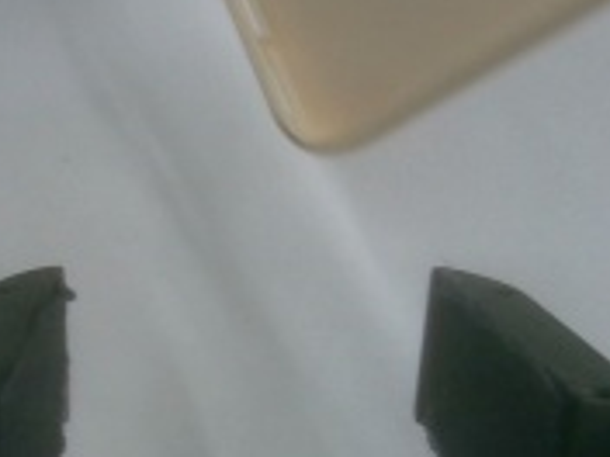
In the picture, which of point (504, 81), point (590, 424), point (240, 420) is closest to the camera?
point (590, 424)

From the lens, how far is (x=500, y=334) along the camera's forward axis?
8.7 centimetres

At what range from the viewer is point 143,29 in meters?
0.24

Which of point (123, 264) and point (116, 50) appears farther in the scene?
point (116, 50)

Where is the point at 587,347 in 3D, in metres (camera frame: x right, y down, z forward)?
(0.030, 0.013, 0.086)

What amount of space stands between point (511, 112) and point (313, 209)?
7.3 centimetres

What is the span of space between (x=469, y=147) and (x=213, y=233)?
8.2cm

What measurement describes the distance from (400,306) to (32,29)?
0.469 feet

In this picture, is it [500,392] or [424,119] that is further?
[424,119]

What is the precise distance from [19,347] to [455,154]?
17.5 cm

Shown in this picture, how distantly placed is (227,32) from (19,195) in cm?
8.8

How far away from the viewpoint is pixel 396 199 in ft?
0.72

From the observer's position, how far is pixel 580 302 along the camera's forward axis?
208 millimetres

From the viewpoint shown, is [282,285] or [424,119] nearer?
[282,285]

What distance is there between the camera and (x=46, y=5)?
0.24 metres

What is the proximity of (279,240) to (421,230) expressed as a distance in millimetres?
39

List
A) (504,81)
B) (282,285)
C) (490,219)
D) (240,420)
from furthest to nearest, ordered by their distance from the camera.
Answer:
(504,81), (490,219), (282,285), (240,420)

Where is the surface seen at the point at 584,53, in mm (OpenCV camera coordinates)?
(87, -55, 262)

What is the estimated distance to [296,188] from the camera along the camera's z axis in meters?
0.21

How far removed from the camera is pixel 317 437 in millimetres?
175

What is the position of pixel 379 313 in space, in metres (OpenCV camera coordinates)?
(0.018, 0.022, 0.197)

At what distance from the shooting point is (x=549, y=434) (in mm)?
77

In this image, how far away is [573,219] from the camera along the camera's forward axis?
223 millimetres
